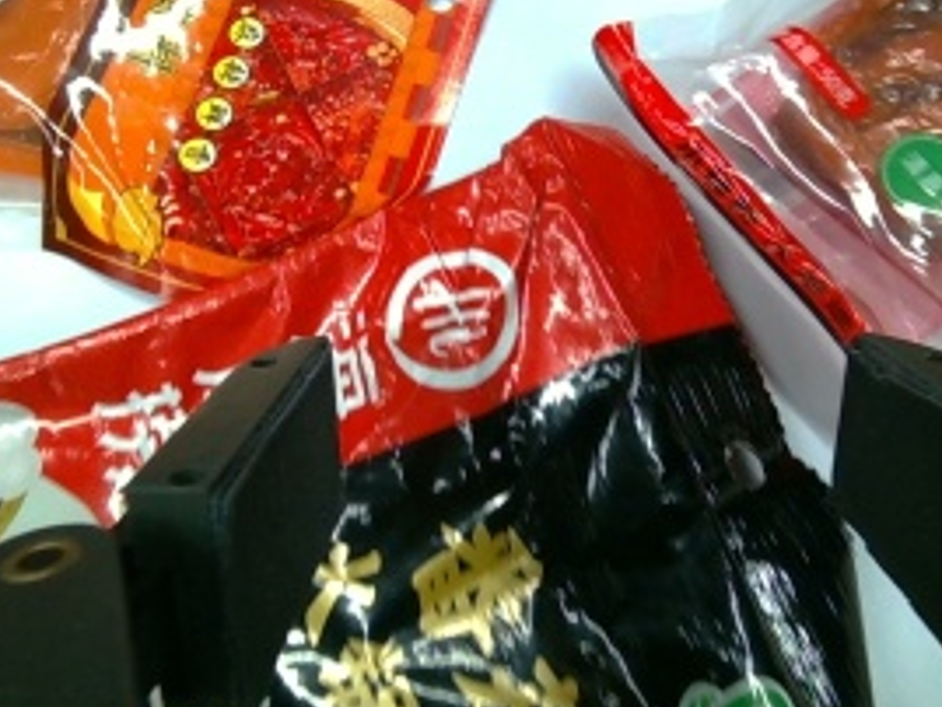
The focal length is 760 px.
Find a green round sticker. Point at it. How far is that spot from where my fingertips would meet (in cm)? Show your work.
Where the fingertips would meet: pixel (580, 373), depth ≈ 11.2 cm
Green round sticker: pixel (926, 166), depth ≈ 15.5 cm
Ahead = object depth - fingertip depth = 15.5 - 11.2 = 4.3 cm
Right of the fingertips ≈ 7.4 cm
Down from the fingertips ≈ -4.0 cm
Straight-line distance = √(ahead² + right² + down²) = √(4.3² + 7.4² + (-4.0)²) = 9.4 cm
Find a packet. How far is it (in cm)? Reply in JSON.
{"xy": [579, 586], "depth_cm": 13.0}
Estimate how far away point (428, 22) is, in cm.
19.4
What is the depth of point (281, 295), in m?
0.148
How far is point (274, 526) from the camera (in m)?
0.075
